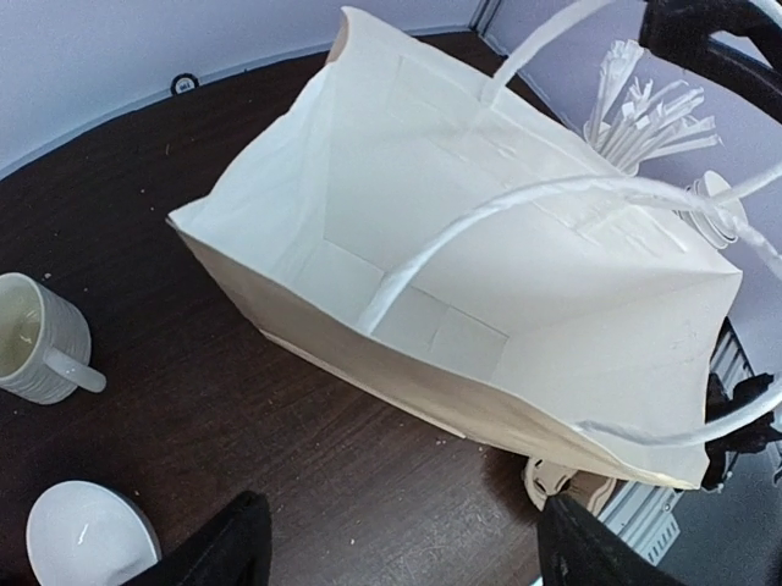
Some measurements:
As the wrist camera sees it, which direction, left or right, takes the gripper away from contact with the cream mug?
right
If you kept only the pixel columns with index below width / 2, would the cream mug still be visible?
yes
